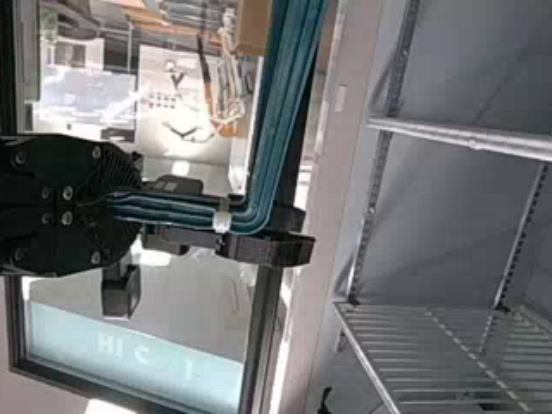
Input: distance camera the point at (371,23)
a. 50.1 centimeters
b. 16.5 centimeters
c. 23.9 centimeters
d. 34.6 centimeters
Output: a
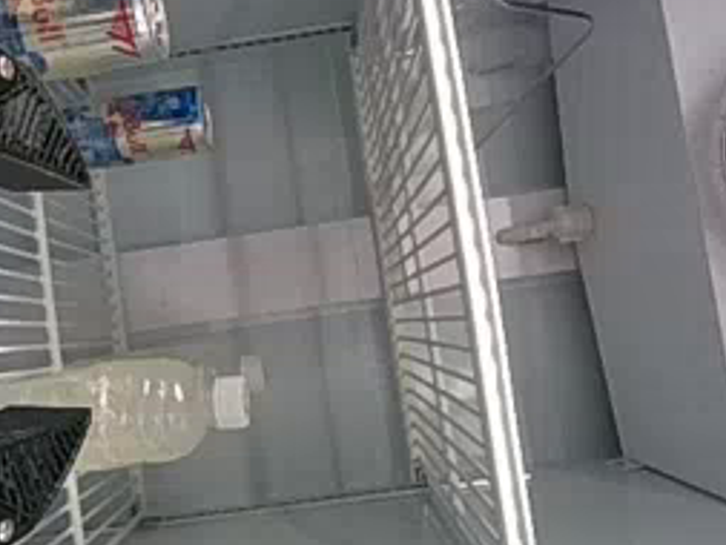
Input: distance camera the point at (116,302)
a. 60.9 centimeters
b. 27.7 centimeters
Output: a
